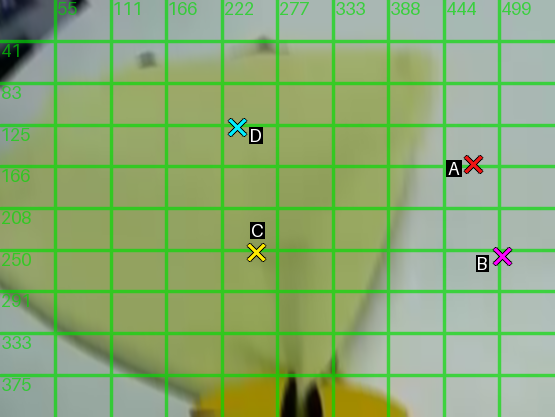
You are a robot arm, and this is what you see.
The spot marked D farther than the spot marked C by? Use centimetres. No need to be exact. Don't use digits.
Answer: Five centimetres.
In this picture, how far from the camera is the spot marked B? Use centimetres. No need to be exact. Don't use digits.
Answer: Thirteen centimetres.
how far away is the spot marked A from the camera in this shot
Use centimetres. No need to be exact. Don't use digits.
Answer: Sixteen centimetres.
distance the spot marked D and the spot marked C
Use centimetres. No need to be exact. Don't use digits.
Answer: Eight centimetres.
